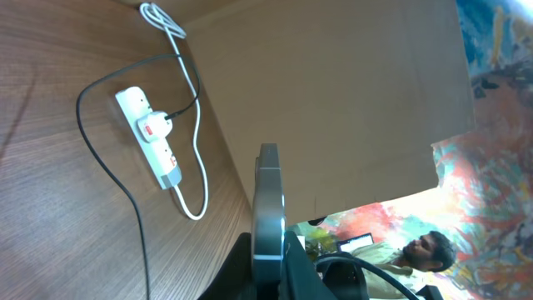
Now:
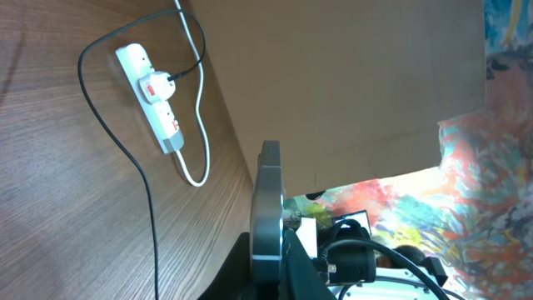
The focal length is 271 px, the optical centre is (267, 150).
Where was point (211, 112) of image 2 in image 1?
[208, 145]
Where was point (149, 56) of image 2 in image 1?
[148, 98]
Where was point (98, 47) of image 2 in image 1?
[97, 90]
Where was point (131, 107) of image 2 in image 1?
[130, 147]
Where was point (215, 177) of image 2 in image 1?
[214, 208]
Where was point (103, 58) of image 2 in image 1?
[103, 102]
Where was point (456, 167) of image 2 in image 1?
[458, 185]
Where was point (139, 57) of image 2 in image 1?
[137, 99]
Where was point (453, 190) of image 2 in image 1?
[457, 208]
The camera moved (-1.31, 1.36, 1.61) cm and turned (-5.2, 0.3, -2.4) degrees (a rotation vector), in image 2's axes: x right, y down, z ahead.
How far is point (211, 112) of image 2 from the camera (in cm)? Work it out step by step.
Same point in image 1: (208, 145)
Lens distortion: small
Corrected for the turn = (208, 145) rotated by (5.2, -0.3, 2.4) degrees = (207, 118)
Parallax in y = 118 - 112 = 6 px, too small to triangulate
Estimated depth ≈ 77.3 cm
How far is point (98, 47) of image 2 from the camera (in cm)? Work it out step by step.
Same point in image 1: (97, 90)
Lens distortion: small
Corrected for the turn = (97, 90) rotated by (5.2, -0.3, 2.4) degrees = (94, 56)
Parallax in y = 56 - 47 = 9 px, too small to triangulate
Estimated depth ≈ 41.7 cm
